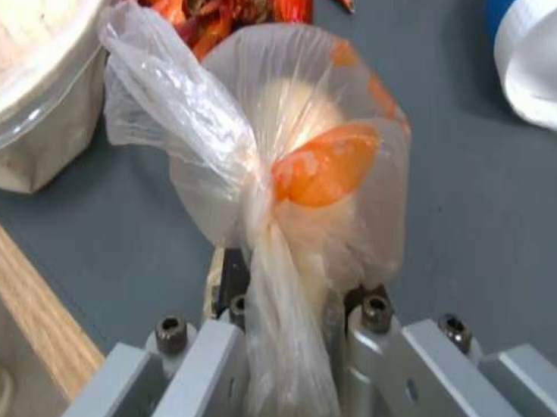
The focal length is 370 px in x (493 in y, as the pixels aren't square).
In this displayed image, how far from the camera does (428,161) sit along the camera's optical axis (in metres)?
0.17

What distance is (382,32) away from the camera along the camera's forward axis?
21.4 cm

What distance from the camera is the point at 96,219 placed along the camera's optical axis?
0.587 ft

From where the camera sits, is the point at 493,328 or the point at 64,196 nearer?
the point at 493,328

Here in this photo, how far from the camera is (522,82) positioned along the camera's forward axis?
0.16 m

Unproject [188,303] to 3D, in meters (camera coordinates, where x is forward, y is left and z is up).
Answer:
(0.153, 0.038, -0.030)

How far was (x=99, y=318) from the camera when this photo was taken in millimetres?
154

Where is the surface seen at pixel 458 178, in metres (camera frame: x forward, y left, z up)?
(0.164, -0.078, 0.010)

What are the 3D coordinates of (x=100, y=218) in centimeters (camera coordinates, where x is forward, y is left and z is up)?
(17.9, 9.0, -0.4)

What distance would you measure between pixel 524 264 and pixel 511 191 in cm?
2.6

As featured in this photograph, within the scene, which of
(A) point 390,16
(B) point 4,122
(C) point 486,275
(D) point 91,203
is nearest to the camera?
(B) point 4,122

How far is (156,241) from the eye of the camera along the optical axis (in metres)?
0.17

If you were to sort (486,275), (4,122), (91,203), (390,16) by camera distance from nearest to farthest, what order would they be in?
(4,122), (486,275), (91,203), (390,16)

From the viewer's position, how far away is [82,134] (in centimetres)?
18.7

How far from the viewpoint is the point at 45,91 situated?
0.12 m

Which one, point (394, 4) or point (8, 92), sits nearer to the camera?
point (8, 92)

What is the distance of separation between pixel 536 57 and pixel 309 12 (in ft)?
0.37

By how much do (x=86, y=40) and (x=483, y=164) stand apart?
0.551ft

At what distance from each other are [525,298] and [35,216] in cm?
22.2

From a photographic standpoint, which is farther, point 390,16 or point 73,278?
point 390,16

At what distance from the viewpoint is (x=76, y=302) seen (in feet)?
0.52

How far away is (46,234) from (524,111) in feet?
0.75

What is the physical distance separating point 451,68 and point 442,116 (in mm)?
28
